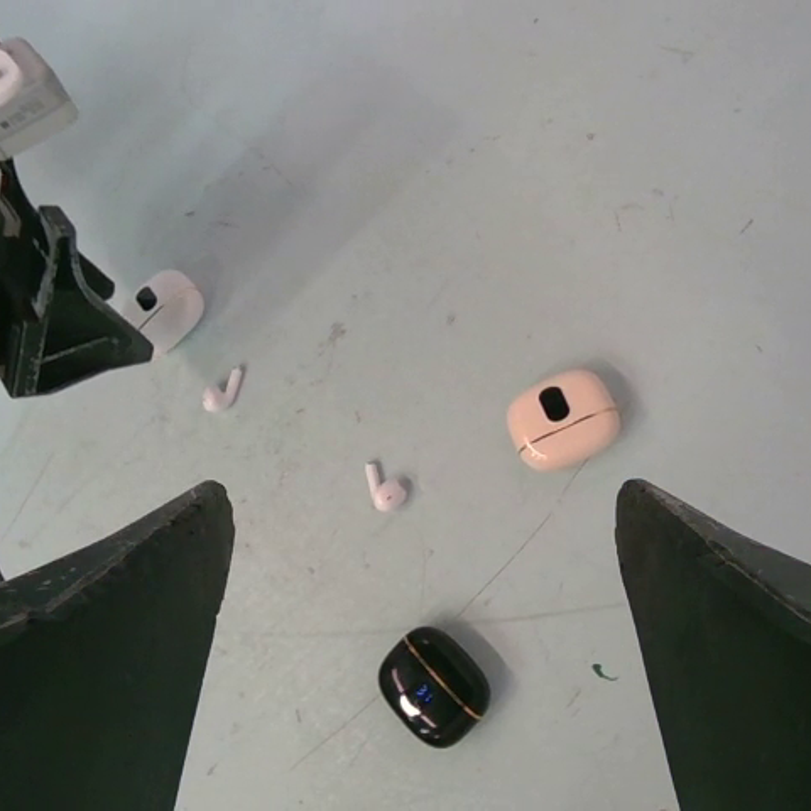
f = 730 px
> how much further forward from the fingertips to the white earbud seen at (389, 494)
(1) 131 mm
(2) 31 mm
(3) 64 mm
(1)
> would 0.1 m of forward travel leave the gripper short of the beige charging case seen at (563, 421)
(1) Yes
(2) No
(1)
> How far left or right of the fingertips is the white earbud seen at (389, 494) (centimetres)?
1.8 cm to the left
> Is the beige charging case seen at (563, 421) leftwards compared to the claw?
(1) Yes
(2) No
(2)
